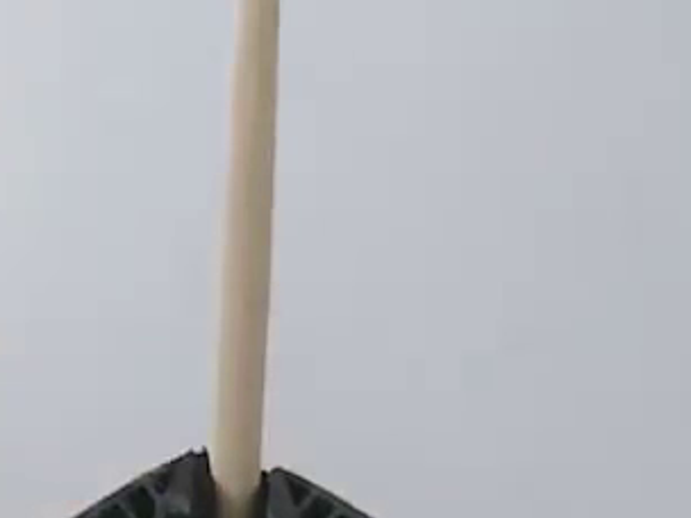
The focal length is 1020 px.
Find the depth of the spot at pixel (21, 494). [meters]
0.554 meters
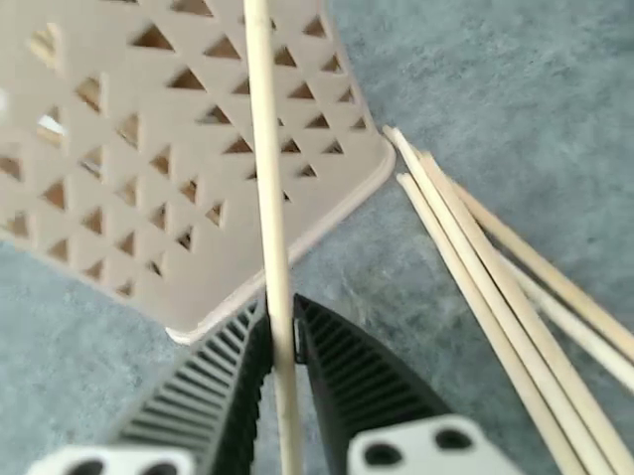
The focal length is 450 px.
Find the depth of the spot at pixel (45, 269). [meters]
0.308 meters
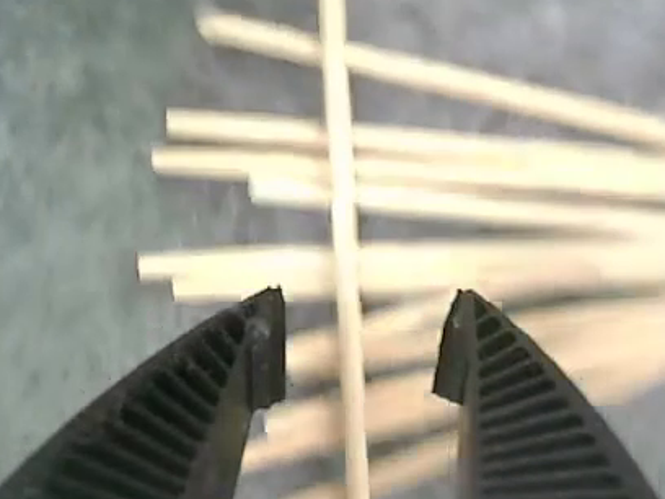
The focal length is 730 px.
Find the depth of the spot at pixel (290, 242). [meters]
0.184 meters
